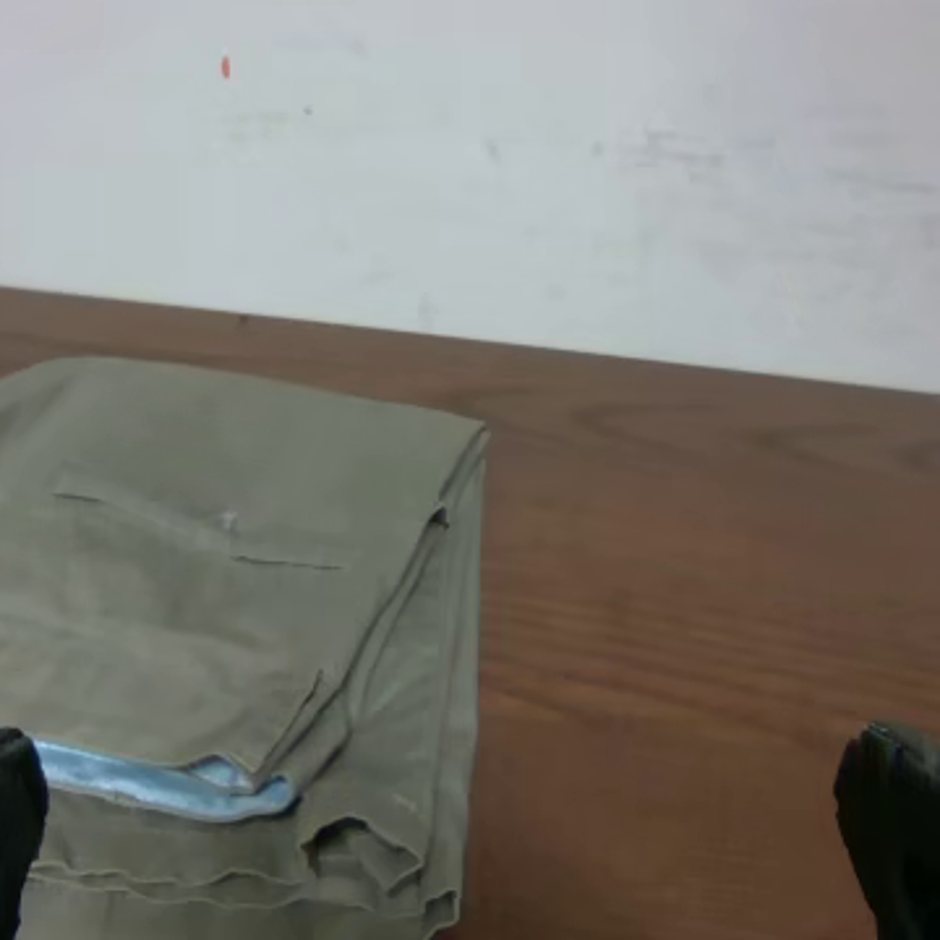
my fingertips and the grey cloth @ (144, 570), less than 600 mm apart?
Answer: Yes
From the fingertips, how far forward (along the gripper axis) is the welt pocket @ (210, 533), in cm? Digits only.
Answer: 23.2
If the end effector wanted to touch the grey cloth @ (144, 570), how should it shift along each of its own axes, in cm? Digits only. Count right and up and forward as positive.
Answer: -11.5, -10.5, 20.4
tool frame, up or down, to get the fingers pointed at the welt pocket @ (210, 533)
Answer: down
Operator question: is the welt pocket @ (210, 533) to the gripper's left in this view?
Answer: Yes
